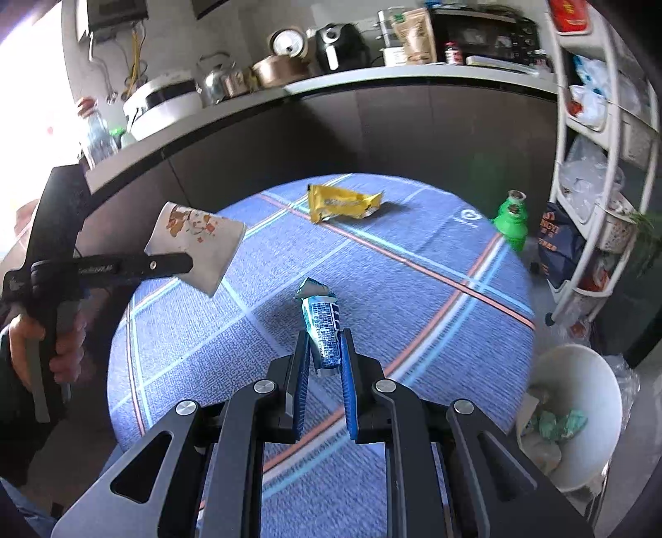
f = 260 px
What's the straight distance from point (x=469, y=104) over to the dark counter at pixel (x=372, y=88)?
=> 39.5 centimeters
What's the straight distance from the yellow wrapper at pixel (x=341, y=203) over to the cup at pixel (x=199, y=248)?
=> 18.6 centimeters
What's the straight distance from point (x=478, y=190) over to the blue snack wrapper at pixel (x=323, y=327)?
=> 111.4 centimeters
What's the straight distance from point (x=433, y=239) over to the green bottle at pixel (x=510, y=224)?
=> 60.4 centimeters
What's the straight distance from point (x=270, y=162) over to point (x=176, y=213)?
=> 81.8 centimeters
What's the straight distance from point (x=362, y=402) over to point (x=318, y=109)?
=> 117.1 centimeters
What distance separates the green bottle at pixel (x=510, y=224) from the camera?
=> 63.6 centimeters
